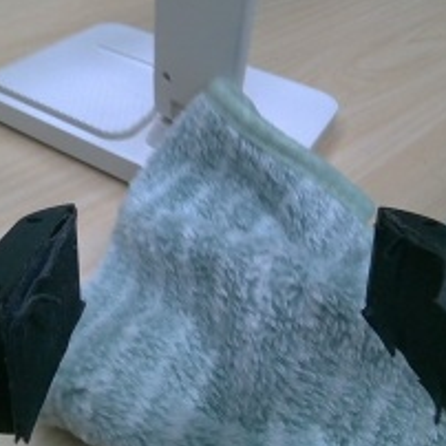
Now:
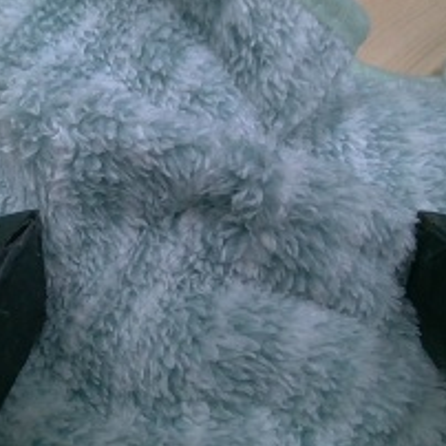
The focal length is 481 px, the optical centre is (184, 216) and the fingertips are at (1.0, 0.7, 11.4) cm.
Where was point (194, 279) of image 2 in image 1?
[273, 338]
